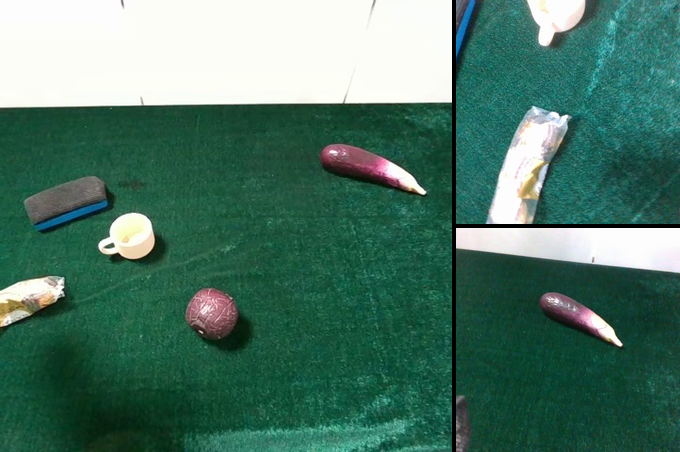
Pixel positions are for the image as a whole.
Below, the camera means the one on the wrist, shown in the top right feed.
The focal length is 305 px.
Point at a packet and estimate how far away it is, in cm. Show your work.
Pixel: (528, 178)
Edges: (501, 166), (543, 181)
Size in the image = √((543 − 501)² + (181 − 166)²) = 45 px
Real size ≈ 4.3 cm
Depth = focal length × real size / size in the image = 305 × 4.3 / 45 = 29.1 cm
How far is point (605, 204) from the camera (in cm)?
29.6
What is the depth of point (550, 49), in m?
0.312
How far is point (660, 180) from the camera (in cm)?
29.2
